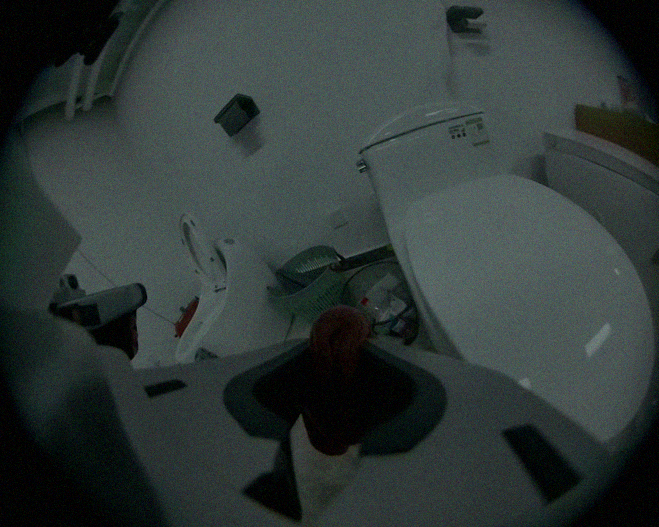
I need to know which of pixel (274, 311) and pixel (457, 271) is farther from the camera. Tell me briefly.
Probably pixel (274, 311).
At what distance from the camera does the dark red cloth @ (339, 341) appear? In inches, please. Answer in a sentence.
The depth is 3.5 inches.
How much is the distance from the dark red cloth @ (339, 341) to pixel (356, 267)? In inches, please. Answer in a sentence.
It's about 36.4 inches.
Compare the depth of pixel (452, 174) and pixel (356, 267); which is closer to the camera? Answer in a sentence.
Pixel (452, 174) is nearer the lens.
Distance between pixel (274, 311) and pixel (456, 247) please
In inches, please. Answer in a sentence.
It comes to 31.6 inches.
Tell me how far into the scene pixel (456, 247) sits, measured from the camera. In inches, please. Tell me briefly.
7.2 inches or so.
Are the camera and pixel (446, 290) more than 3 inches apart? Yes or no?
yes
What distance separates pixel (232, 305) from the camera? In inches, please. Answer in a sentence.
The depth is 22.2 inches.
